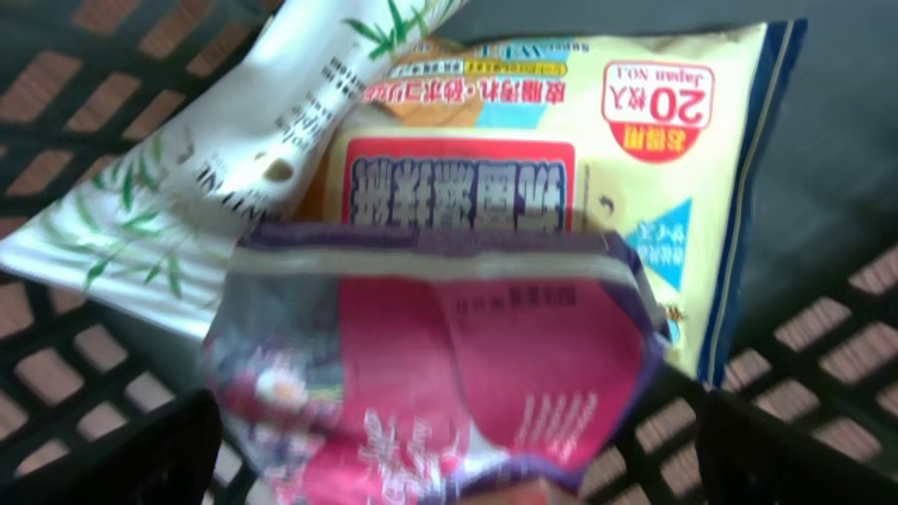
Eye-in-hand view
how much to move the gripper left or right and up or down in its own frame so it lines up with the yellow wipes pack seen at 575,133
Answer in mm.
43 mm to the right; 41 mm up
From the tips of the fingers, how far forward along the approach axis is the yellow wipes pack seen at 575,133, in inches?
3.3 in
